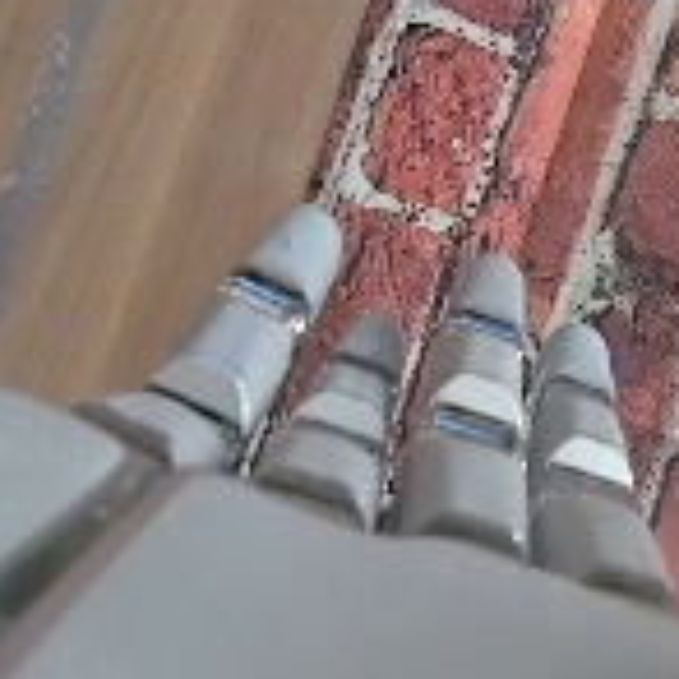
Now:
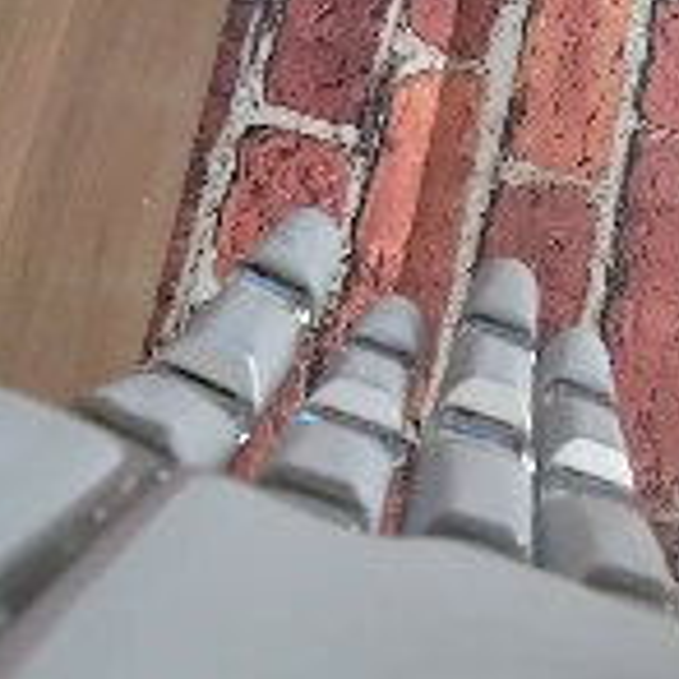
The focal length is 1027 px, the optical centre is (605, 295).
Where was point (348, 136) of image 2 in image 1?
[505, 46]
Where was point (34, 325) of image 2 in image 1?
[200, 225]
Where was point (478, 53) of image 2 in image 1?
out of view
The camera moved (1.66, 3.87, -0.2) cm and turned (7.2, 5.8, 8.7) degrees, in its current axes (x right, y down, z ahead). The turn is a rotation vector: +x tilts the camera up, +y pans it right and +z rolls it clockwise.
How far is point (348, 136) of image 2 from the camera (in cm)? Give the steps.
Same point in image 1: (505, 46)
Lens distortion: small, but non-square pixels can throw off triangulation
Depth by eye ≈ 55.2 cm
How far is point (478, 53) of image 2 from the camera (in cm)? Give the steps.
Same point in image 1: out of view, so can't triangulate
Depth by eye ≈ 57.7 cm
